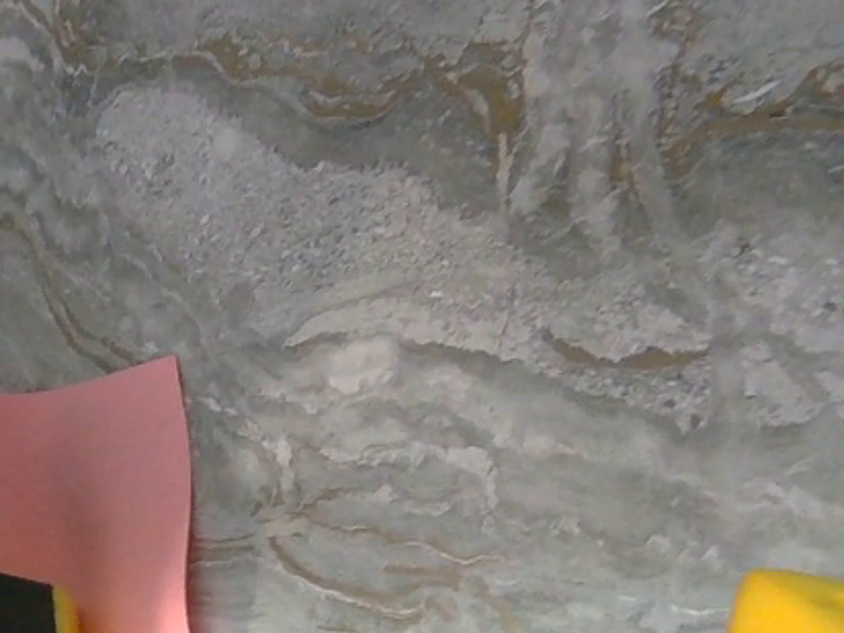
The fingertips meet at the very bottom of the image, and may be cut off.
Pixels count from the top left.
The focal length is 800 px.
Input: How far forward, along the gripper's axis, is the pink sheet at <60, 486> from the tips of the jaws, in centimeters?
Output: The pink sheet at <60, 486>: 17.0 cm.
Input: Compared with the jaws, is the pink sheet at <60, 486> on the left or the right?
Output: Easy: left.
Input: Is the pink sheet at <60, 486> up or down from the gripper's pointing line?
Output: It's down.
